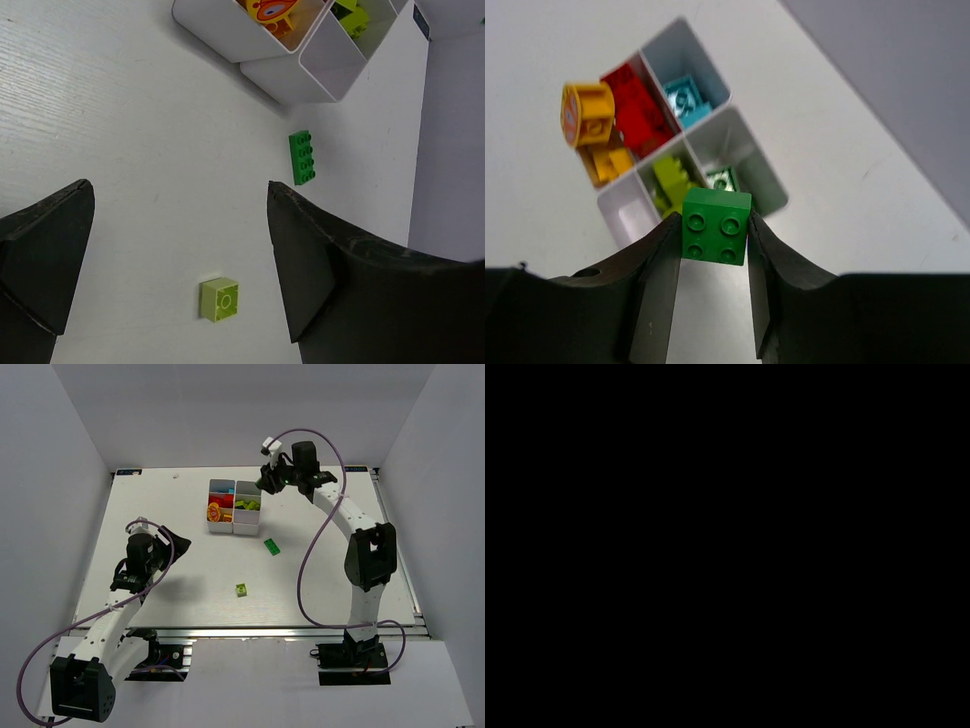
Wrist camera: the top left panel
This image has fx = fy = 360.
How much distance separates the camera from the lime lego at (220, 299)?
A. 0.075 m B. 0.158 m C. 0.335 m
C
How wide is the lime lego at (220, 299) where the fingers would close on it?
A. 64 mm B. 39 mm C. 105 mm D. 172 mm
B
